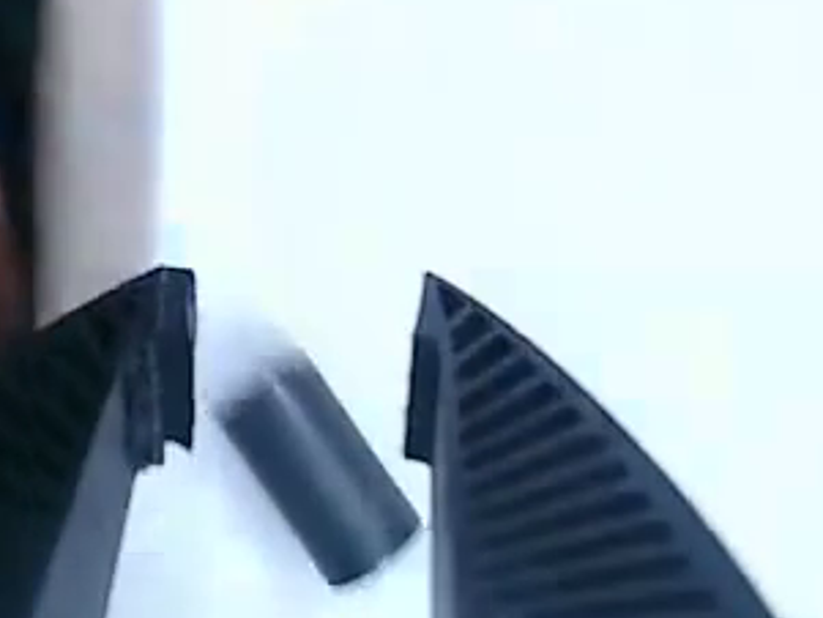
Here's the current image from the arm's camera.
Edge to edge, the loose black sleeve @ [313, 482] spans 1.7 cm.
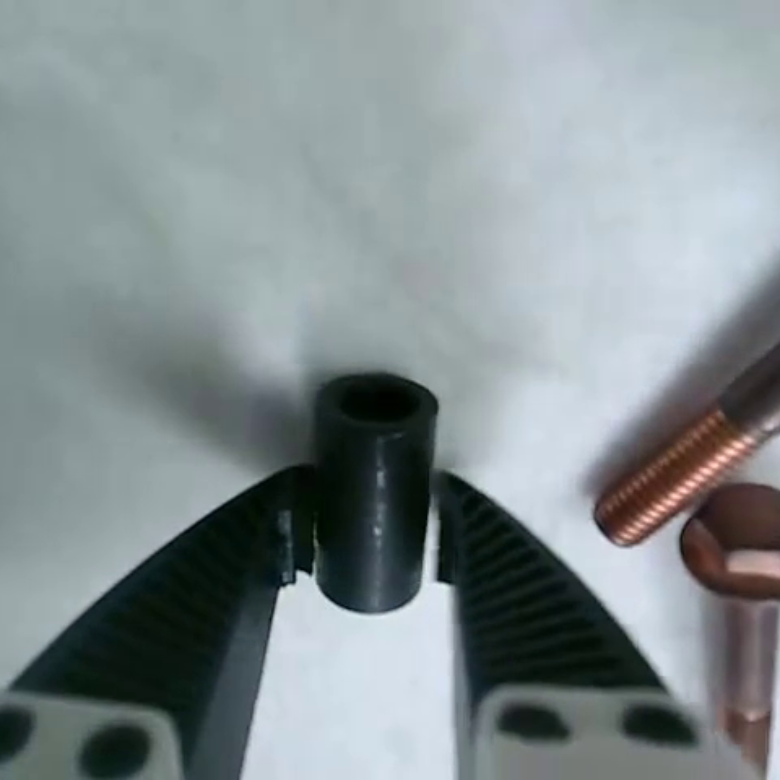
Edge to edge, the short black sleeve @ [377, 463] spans 1.9 cm.
